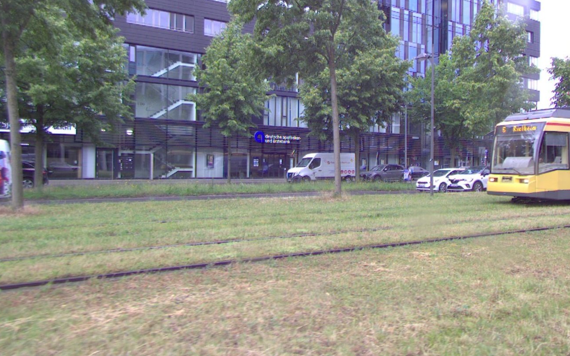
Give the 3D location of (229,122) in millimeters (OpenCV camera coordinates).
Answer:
(-3040, -2963, 24194)

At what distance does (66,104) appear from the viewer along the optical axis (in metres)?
21.4

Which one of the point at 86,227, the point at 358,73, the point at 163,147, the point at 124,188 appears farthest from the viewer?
the point at 163,147

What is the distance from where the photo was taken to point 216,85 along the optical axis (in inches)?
969

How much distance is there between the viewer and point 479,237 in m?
7.74

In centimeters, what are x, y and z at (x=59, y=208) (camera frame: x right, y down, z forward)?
(-607, 78, 1210)

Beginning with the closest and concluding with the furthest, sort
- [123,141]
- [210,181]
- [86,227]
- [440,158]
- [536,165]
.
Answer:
[86,227] → [536,165] → [210,181] → [123,141] → [440,158]

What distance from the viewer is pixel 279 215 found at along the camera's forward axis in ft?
34.0

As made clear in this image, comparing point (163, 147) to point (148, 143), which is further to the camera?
point (163, 147)

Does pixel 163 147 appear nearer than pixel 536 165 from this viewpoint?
No

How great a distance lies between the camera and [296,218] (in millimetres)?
9769

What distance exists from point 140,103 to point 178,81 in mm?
4394

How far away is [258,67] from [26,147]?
29.3 ft

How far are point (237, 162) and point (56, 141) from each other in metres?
21.0

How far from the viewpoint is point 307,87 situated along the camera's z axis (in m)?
28.3

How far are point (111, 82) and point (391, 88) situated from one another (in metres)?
18.2

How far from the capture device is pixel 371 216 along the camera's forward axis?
10.1m

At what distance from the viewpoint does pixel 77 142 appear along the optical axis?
37.7 m

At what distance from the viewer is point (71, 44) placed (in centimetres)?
2141

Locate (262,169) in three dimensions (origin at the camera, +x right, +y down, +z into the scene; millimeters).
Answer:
(-2548, -922, 49412)

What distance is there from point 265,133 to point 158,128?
9910 mm

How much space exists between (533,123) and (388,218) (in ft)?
29.7

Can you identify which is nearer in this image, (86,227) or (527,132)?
(86,227)
